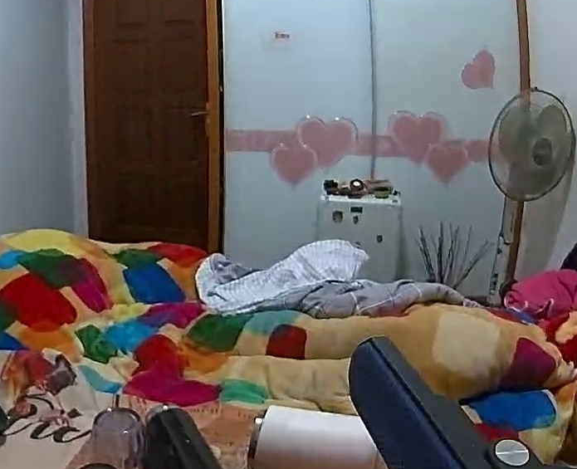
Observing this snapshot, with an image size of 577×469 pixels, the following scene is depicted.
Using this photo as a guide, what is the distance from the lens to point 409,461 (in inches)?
4.02

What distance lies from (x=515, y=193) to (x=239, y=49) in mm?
1391

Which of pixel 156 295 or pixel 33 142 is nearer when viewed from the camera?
pixel 156 295

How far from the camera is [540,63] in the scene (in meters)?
2.127

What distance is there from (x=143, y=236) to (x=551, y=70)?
2541 millimetres

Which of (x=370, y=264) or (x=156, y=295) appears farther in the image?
(x=370, y=264)

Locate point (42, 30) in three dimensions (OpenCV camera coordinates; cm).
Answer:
(-134.2, -117.1, 250.2)

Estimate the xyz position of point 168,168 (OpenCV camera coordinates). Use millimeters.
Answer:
(-724, -405, 3052)

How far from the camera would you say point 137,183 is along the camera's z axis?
3088 mm

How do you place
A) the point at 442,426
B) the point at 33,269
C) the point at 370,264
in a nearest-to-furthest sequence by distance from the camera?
1. the point at 442,426
2. the point at 33,269
3. the point at 370,264

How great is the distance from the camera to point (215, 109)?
91.80 inches

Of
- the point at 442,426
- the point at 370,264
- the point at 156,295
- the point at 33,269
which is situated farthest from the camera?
the point at 370,264

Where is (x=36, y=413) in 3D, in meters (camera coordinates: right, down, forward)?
(-0.378, 0.294, 0.707)

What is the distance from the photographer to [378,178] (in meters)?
2.404

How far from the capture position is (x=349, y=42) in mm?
2275

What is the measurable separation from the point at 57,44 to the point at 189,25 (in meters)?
0.817

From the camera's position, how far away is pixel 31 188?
2535 millimetres

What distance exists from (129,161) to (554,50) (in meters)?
2.498

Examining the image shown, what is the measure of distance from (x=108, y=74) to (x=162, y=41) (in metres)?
0.404

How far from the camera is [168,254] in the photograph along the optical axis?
140.2 cm

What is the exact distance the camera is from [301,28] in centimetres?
226.8

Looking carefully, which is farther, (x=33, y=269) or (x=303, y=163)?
(x=303, y=163)

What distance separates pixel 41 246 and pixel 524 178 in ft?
5.628
